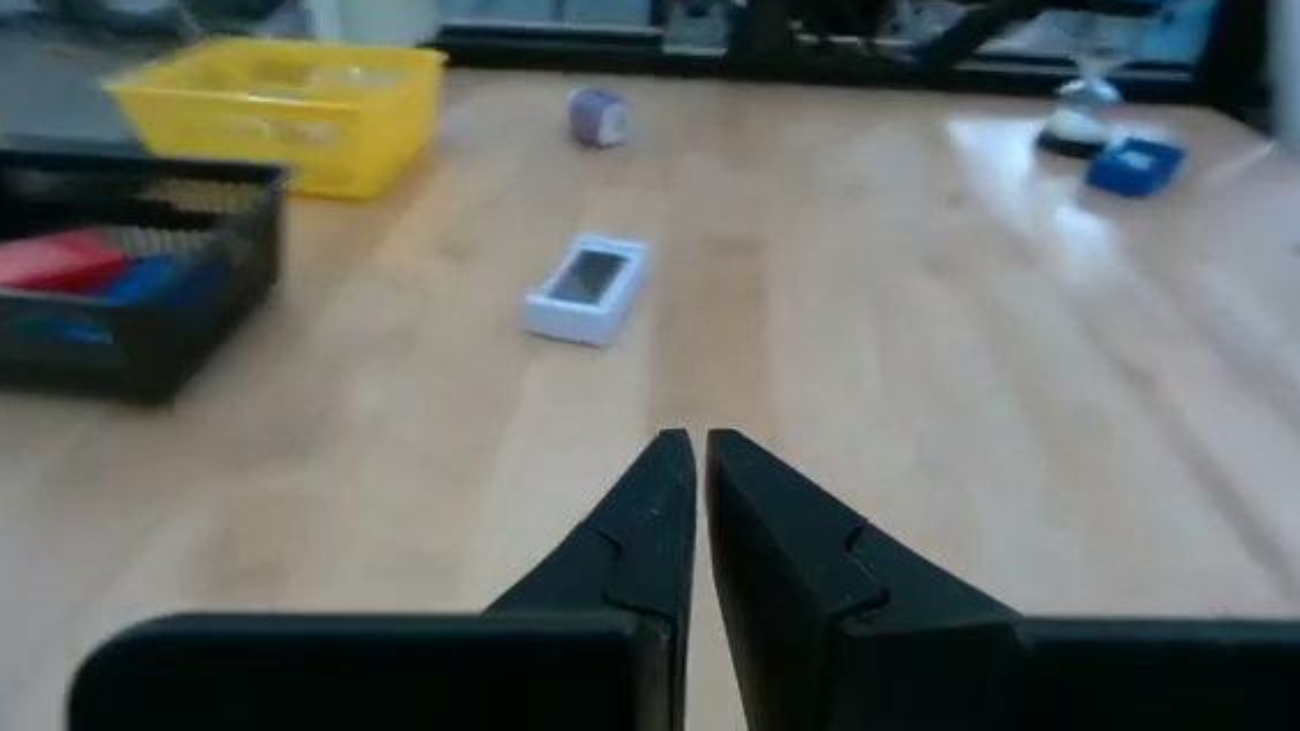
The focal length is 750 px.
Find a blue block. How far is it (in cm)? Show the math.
Pixel: (1132, 169)
Endpoints: (1093, 159), (1172, 175)
Size in pixels = sqrt((1172 - 1093)^2 + (175 - 159)^2) = 81 px
Actual size: about 4.9 cm
Depth = focal length * actual size / size in pixels = 750 * 4.9 / 81 = 45.4 cm
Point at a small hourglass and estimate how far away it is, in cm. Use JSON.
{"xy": [1107, 26], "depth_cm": 46.3}
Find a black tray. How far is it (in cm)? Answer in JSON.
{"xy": [185, 208], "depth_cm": 32.4}
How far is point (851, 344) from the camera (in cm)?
30.9
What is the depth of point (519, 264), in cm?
35.8
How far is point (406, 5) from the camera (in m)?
0.536
